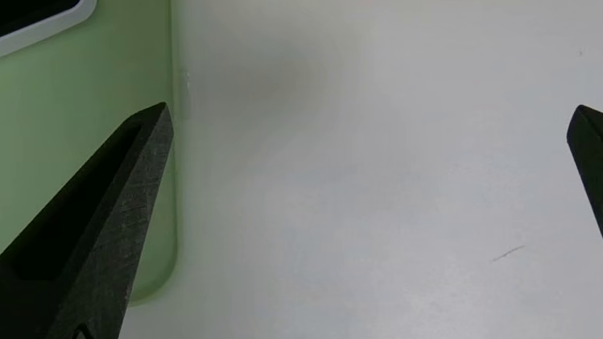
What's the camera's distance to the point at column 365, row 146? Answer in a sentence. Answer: It's about 32.0 cm away.
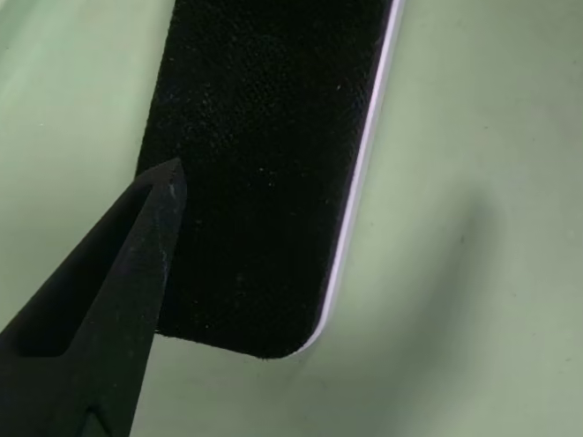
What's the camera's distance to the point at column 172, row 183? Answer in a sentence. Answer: It's about 11.5 cm away.
